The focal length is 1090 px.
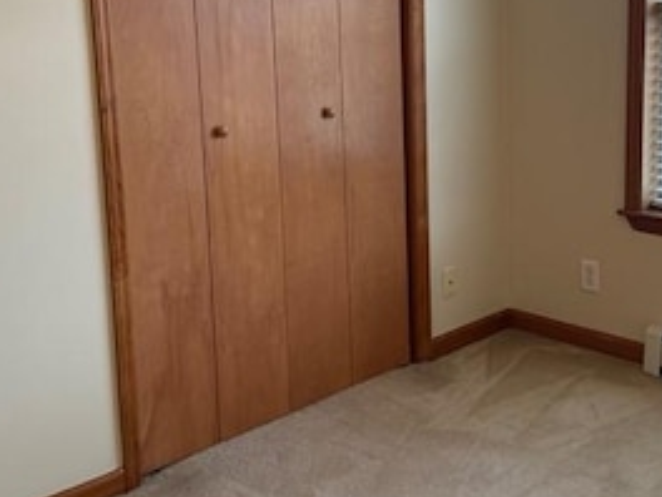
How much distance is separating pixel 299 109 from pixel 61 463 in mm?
1238

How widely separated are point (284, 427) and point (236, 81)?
3.60ft

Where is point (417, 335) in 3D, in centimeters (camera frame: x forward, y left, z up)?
(391, -31, -30)

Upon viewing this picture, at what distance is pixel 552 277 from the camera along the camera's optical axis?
4058 millimetres

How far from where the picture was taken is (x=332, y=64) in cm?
344

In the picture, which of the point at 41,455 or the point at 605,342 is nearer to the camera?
the point at 41,455

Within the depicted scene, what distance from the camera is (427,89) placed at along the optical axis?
372 cm

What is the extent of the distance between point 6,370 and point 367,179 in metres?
1.35

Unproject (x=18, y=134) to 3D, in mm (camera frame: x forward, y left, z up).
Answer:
(2746, 782, 289)

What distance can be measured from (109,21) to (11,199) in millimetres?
531

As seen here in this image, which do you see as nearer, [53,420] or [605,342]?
[53,420]

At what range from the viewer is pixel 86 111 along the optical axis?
113 inches

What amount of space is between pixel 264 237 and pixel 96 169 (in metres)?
0.66

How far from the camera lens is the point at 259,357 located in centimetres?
347

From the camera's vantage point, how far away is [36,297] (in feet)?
9.44

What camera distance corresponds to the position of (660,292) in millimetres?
3727

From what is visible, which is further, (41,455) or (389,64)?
(389,64)

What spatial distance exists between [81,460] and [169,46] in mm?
1158

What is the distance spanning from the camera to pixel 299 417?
11.7ft

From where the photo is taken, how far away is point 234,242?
10.9 ft

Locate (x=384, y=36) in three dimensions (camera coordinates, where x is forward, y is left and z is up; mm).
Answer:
(3573, -179, 706)
